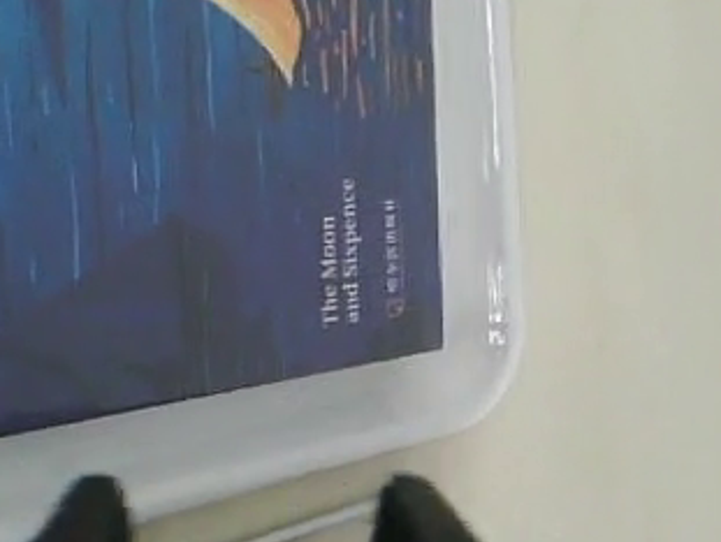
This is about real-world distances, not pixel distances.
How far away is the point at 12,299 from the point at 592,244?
0.207m

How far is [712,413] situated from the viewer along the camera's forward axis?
17.37 inches

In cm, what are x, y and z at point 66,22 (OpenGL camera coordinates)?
(-7.1, 6.0, -27.0)

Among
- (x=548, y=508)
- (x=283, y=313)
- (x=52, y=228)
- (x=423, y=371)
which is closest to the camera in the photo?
(x=52, y=228)

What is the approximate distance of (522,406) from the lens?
0.378m

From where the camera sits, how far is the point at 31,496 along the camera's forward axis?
0.889ft

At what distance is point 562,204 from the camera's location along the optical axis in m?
0.384

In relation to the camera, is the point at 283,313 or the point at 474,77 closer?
the point at 283,313

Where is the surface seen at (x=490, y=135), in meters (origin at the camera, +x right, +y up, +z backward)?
(0.040, 0.042, -0.358)

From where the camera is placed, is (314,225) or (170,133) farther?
(314,225)

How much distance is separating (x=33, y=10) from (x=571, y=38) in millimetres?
188

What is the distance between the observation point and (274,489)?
1.048 ft

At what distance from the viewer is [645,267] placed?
1.353 ft

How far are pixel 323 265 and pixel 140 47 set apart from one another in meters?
0.081

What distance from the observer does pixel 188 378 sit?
29.6 centimetres

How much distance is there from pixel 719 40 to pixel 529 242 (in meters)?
0.118

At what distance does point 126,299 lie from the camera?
0.284 m

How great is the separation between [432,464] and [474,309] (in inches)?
1.95

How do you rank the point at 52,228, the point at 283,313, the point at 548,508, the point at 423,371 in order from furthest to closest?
the point at 548,508 > the point at 423,371 > the point at 283,313 > the point at 52,228

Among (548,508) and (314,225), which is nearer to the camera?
(314,225)

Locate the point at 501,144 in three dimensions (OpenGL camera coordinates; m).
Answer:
(0.044, 0.040, -0.361)

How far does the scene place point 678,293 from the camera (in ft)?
1.391

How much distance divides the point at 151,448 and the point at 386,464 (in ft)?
0.270
